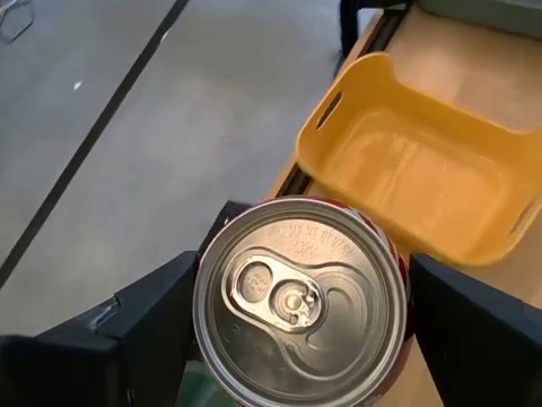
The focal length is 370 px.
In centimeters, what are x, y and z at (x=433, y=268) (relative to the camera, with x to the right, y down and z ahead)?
(4.0, 1.6, 9.2)

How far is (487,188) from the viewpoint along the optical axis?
37.6 centimetres

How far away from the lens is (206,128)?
1511 mm

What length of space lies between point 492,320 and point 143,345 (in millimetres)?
63

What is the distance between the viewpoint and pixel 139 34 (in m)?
1.779

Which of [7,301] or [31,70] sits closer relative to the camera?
[7,301]

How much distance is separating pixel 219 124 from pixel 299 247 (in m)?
1.462

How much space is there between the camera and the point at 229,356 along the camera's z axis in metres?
0.086

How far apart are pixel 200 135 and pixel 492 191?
4.181ft

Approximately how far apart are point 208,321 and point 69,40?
2277mm

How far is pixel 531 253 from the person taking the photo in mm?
350

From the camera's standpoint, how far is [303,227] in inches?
3.72

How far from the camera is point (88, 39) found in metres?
1.860

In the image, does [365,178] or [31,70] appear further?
[31,70]

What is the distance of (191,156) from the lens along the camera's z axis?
1.485 metres

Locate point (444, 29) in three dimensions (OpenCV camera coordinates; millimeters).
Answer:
(206, -207, 443)

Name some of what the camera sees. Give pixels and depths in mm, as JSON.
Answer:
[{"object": "soda can", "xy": [402, 296], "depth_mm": 86}]

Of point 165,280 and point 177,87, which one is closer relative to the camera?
point 165,280
